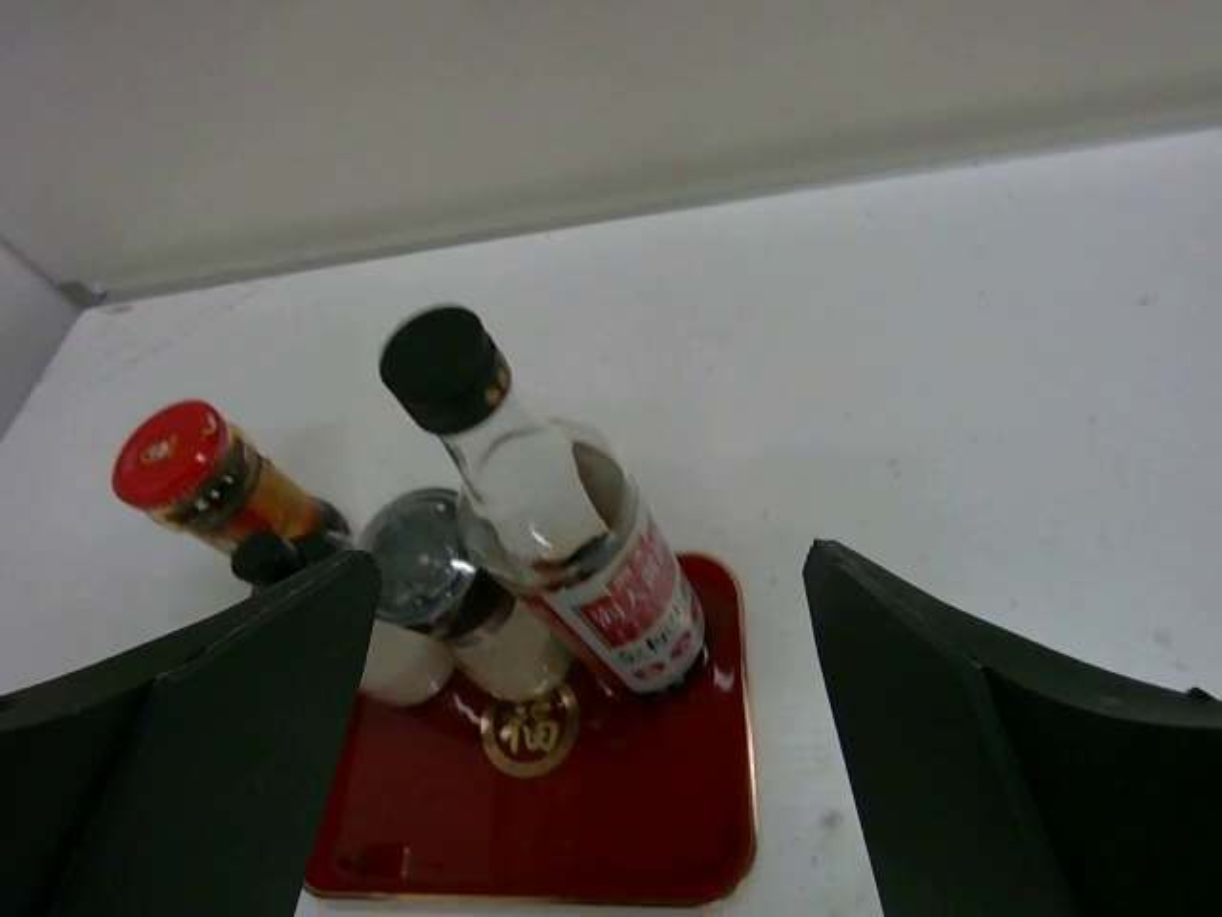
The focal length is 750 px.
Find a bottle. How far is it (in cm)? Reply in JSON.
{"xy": [554, 516], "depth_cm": 25.0}
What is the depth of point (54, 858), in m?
0.065
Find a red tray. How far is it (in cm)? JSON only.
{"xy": [634, 812], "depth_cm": 36.0}
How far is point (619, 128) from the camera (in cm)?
57.0
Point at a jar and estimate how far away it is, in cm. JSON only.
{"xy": [188, 469], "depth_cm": 38.2}
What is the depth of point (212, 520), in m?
0.405
